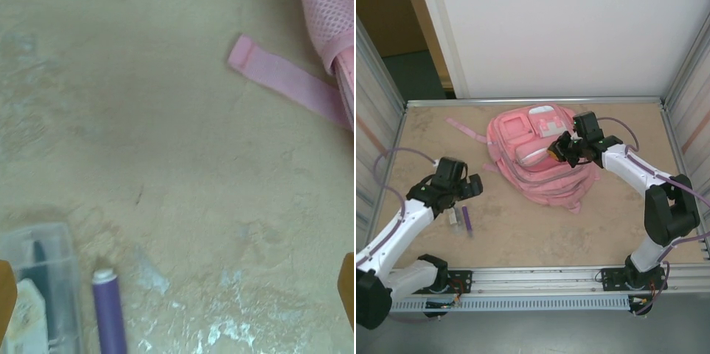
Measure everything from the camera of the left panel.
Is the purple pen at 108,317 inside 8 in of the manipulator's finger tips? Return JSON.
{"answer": true}
